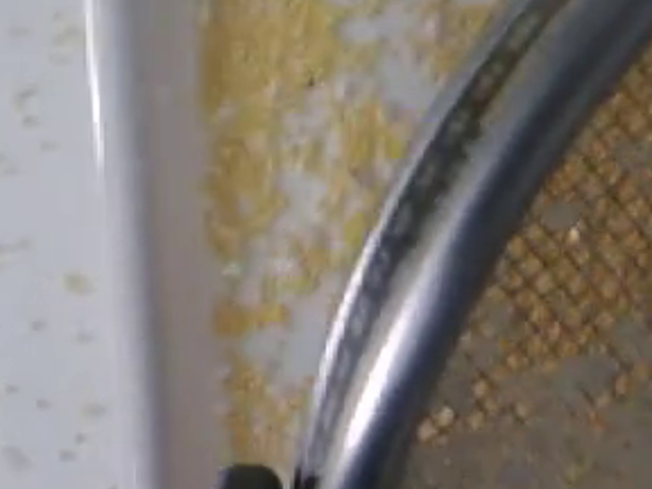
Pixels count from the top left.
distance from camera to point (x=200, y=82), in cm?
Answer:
18.8 centimetres
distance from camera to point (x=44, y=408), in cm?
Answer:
20.1 centimetres
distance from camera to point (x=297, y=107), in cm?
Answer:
18.9 centimetres
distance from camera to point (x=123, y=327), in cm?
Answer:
19.9 centimetres
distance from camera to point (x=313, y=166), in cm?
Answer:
19.1 centimetres
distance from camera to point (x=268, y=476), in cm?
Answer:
11.3 centimetres
